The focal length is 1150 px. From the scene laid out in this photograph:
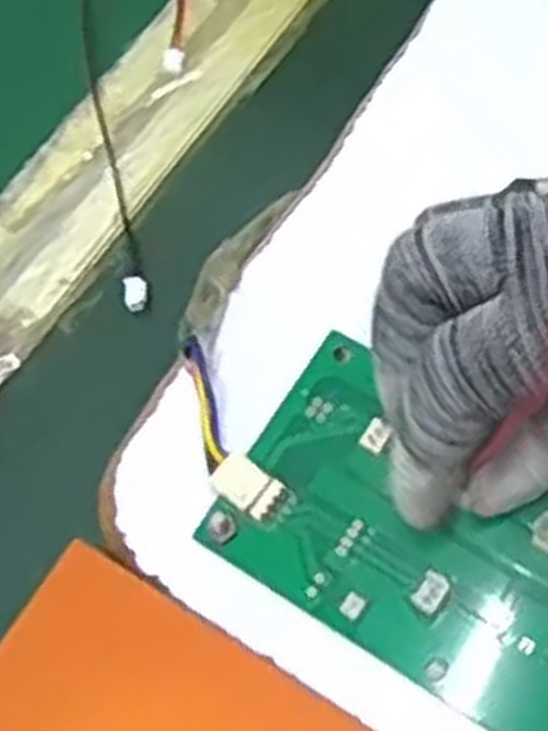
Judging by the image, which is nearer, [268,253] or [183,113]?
[268,253]

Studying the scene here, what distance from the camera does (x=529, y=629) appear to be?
0.911 ft

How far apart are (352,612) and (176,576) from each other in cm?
4.4

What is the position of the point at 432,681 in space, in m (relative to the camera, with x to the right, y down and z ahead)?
(0.037, 0.073, 0.278)

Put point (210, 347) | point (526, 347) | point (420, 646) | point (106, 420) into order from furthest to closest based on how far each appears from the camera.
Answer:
point (106, 420), point (210, 347), point (420, 646), point (526, 347)

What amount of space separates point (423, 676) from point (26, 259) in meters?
0.172

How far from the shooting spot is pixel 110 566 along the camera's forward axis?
29.6 cm

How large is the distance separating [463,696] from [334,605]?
36 millimetres

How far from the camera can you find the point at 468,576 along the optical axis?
284mm

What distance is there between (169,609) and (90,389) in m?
0.080

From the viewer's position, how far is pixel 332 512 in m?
0.295

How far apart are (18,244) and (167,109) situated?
0.212 feet

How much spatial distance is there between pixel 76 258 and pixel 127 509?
0.294 ft

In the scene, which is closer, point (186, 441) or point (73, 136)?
point (186, 441)

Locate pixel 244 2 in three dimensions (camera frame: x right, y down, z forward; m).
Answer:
(-0.011, -0.126, 0.391)

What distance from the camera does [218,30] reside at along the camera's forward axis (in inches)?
15.19

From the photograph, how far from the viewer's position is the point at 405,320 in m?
0.267

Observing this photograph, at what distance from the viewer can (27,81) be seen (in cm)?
55.3

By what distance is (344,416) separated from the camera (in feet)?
0.995

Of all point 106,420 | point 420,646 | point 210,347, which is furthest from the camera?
point 106,420

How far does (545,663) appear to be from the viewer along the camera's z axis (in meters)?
0.275

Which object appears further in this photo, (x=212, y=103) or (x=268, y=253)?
(x=212, y=103)

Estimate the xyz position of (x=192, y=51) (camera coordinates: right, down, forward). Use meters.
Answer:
(-0.028, -0.106, 0.382)
